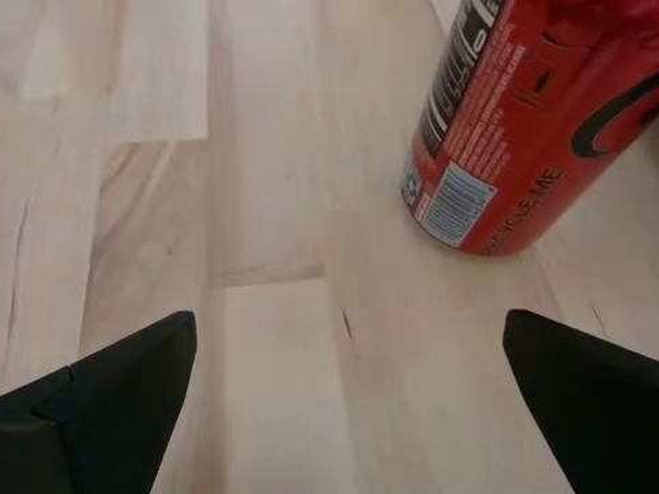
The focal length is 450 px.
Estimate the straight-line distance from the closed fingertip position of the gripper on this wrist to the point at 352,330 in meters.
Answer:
0.059

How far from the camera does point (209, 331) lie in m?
0.161

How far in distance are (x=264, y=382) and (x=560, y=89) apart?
127 millimetres

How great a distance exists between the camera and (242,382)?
0.502ft

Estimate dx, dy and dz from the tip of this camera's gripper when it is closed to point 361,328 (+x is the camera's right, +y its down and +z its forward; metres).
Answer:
(0.005, 0.011, 0.058)

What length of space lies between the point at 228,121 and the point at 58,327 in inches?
4.67

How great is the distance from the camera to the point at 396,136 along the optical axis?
0.221 meters

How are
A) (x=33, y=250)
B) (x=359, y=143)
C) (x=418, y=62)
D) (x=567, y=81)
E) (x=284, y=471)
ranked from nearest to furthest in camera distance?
(x=567, y=81), (x=284, y=471), (x=33, y=250), (x=359, y=143), (x=418, y=62)

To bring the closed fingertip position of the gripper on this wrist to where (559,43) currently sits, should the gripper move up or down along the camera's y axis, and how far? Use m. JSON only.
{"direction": "up", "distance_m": 0.069}

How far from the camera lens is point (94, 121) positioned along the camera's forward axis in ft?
0.683

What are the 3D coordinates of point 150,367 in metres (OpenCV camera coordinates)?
(-0.033, 0.022, 0.081)

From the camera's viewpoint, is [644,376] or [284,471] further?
[284,471]

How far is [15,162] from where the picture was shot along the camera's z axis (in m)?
0.192

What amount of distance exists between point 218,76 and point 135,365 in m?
0.193

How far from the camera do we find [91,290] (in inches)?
6.49

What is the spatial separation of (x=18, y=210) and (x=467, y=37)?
0.598 feet

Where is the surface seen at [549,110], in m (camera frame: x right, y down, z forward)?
(0.060, -0.037, 0.123)

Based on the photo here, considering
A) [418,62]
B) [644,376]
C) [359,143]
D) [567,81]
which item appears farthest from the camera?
[418,62]

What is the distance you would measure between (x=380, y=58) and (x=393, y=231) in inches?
4.55

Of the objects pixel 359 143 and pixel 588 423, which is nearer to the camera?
pixel 588 423

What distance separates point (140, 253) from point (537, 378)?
5.76 inches

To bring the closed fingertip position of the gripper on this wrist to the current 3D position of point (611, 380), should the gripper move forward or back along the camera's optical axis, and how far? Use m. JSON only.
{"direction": "back", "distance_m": 0.035}

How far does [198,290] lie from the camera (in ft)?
0.554

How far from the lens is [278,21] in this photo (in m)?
0.260

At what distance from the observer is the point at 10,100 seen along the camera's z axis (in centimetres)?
21.0

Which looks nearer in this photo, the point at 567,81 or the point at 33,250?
the point at 567,81

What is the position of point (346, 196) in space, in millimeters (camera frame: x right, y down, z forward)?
(7, -22, 199)
